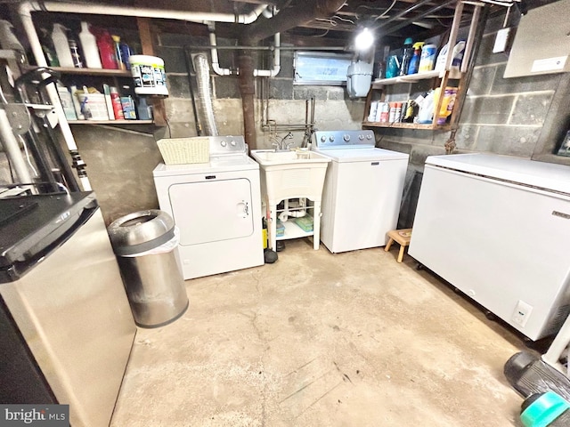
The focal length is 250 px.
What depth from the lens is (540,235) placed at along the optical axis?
133cm

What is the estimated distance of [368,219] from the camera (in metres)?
2.47

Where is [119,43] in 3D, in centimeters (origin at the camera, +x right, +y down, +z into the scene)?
(-128, -132, 195)

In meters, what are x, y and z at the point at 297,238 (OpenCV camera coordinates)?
(0.14, 0.29, 2.88)

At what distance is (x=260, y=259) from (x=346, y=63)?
2.29 m

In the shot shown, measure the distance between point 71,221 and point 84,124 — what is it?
5.31 ft

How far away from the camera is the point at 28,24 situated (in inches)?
64.0

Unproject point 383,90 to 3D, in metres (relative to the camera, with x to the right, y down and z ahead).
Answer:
(1.14, -1.43, 2.92)

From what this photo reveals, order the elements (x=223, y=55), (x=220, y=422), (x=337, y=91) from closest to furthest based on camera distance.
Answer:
(x=220, y=422) < (x=223, y=55) < (x=337, y=91)

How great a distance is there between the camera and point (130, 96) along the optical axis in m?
2.15

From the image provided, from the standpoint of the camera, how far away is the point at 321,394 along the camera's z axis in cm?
127

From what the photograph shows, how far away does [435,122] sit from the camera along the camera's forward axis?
6.93ft

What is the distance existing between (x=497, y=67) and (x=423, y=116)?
559 mm

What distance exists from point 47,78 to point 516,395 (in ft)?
10.4

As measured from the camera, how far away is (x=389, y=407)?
3.98ft

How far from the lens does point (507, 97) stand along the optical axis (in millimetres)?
1859

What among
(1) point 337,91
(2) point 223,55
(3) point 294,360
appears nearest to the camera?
(3) point 294,360

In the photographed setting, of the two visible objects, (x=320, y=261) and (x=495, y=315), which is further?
(x=320, y=261)

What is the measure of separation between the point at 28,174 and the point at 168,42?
1579 millimetres

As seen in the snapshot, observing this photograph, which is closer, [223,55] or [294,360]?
[294,360]

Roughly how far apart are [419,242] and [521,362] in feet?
3.31

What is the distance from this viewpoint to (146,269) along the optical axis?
153cm

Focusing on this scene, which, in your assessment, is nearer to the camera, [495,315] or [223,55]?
[495,315]
